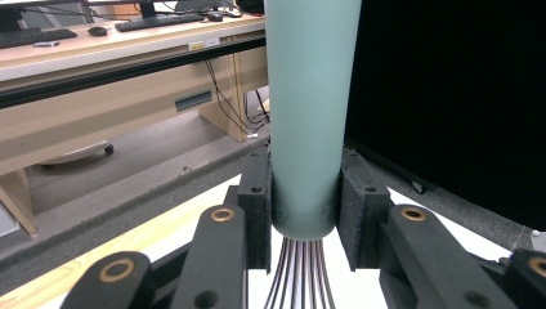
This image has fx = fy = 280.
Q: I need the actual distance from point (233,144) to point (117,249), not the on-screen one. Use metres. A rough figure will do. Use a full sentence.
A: The distance of point (233,144) from point (117,249) is about 1.40 m.
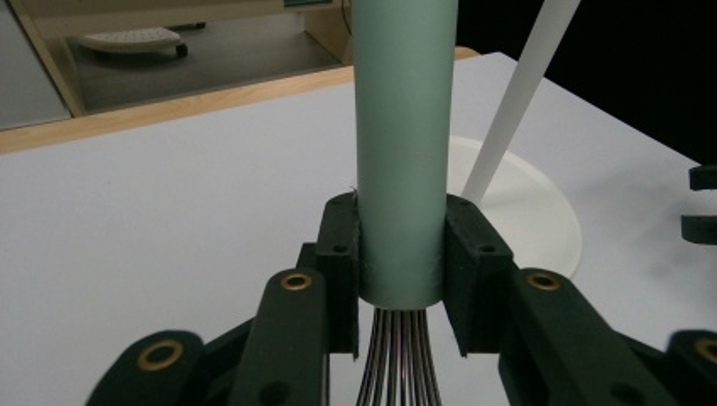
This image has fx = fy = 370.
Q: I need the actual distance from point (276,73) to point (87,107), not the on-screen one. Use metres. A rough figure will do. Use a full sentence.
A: The distance of point (276,73) from point (87,107) is about 0.78 m.
